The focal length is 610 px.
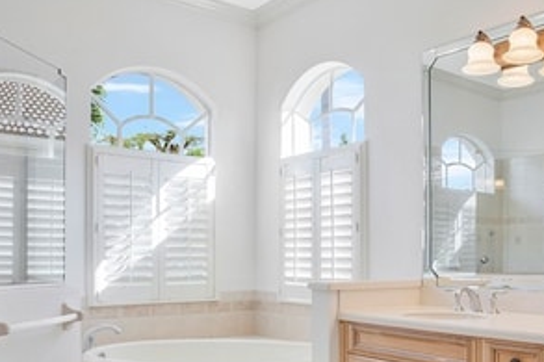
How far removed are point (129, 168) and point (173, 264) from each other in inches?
28.0

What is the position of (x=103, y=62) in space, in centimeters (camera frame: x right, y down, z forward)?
(-105, -74, 421)

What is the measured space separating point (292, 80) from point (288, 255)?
1.23 metres

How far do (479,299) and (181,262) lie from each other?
2.28 metres

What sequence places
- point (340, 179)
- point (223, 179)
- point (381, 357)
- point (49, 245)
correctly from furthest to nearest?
point (223, 179) > point (340, 179) > point (49, 245) > point (381, 357)

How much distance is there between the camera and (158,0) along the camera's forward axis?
445cm

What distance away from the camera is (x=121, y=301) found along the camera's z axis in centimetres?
409

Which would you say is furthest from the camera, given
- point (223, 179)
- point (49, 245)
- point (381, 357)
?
point (223, 179)

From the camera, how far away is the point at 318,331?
9.35ft

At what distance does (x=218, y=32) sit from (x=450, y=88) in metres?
2.07

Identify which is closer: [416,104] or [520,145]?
[520,145]

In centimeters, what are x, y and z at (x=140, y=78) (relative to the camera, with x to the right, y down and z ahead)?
(-88, -69, 449)

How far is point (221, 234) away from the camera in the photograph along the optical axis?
449cm

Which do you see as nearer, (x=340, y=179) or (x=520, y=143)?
(x=520, y=143)

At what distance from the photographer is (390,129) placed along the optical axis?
3517mm

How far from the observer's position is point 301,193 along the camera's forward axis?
167 inches

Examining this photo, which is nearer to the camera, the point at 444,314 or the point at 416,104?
the point at 444,314

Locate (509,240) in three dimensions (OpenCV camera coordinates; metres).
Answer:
(1.14, 0.28, 2.77)

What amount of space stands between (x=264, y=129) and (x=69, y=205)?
1468 mm

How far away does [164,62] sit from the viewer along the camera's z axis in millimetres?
4422

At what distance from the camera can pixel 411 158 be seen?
3363mm

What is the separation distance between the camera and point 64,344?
2.93m

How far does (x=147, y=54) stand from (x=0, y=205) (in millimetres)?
1960
